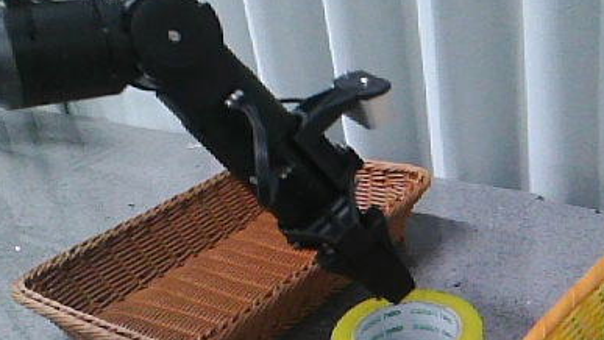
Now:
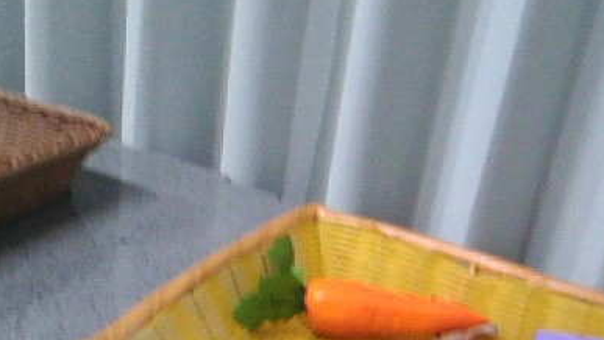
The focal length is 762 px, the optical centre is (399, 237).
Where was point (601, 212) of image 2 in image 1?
out of view
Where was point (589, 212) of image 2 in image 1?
out of view
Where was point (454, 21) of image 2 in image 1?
out of view
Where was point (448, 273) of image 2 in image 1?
out of view
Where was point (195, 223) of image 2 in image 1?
[520, 255]
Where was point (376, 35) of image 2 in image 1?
out of view
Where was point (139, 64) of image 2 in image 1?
[441, 102]
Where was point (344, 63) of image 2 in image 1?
out of view
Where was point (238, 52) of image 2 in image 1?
[534, 70]
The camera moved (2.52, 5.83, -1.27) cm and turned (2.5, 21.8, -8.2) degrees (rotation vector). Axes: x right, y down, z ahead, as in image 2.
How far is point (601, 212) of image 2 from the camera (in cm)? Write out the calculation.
Match in image 1: out of view, so can't triangulate
Estimated depth ≈ 73.4 cm
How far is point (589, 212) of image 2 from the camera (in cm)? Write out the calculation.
Match in image 1: out of view, so can't triangulate
Estimated depth ≈ 74.4 cm
